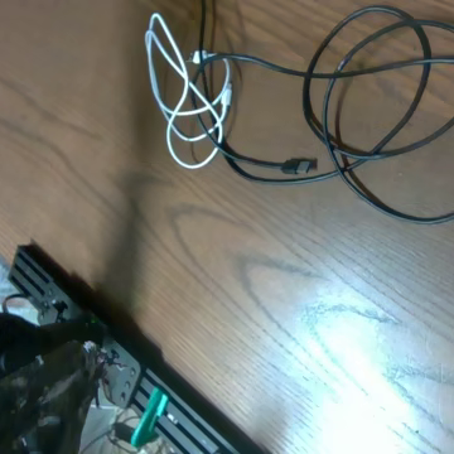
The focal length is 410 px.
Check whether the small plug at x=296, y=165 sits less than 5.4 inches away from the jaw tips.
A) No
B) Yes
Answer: A)
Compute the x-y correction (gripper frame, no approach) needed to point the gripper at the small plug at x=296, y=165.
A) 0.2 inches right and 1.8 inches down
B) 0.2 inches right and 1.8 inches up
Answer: A)
